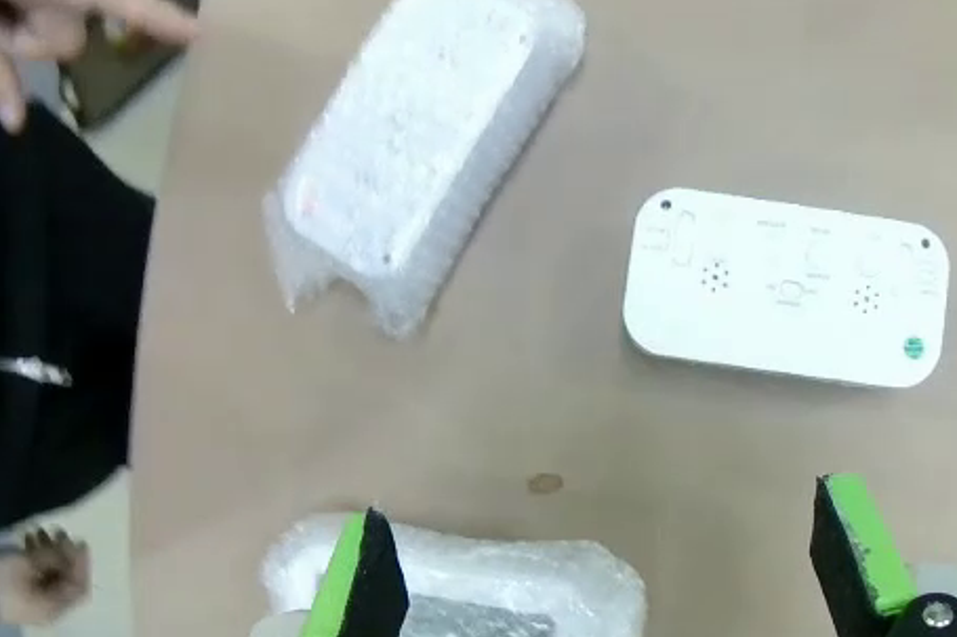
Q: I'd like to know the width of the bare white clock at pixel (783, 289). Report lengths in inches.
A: About 2.7 inches.
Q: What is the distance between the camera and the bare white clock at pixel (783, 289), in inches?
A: It's 11.9 inches away.
